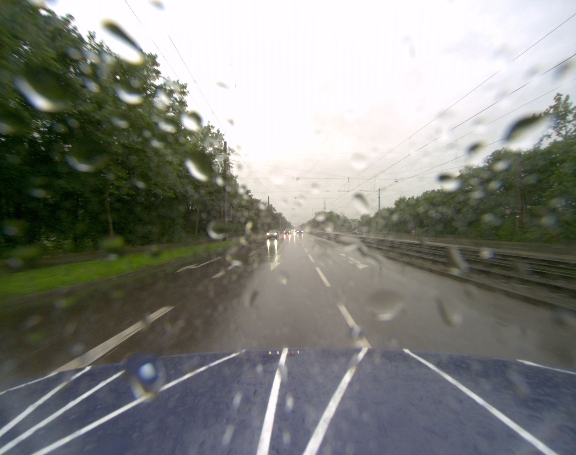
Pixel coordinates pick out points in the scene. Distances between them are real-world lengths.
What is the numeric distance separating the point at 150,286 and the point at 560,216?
3408 cm

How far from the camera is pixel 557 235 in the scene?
74.7 ft

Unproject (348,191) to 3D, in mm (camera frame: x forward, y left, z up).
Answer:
(26923, -6852, 4025)

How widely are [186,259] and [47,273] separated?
18.1ft

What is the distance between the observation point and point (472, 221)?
3308 centimetres

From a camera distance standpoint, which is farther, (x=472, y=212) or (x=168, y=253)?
(x=472, y=212)

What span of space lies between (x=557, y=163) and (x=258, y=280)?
1383 inches

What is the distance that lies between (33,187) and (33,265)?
404 centimetres

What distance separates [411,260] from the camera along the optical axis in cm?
1150

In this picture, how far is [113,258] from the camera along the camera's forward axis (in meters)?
14.8

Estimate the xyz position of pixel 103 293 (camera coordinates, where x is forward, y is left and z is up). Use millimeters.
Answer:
(7832, 6233, -2232)

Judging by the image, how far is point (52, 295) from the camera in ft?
20.7

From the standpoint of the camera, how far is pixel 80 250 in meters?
15.6

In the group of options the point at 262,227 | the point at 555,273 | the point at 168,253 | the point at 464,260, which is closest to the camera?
the point at 555,273

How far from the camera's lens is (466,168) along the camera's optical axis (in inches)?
1419

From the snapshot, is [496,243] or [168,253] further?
[496,243]

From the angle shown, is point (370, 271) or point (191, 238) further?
point (191, 238)

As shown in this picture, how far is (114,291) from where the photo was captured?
6.90m

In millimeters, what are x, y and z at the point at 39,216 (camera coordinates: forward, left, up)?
(15437, 16516, 723)

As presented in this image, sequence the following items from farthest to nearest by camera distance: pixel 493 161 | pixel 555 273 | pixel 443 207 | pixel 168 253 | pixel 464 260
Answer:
pixel 443 207
pixel 493 161
pixel 168 253
pixel 464 260
pixel 555 273

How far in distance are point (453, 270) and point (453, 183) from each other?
3579 centimetres

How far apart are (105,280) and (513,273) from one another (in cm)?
1370

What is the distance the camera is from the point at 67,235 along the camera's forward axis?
595 inches
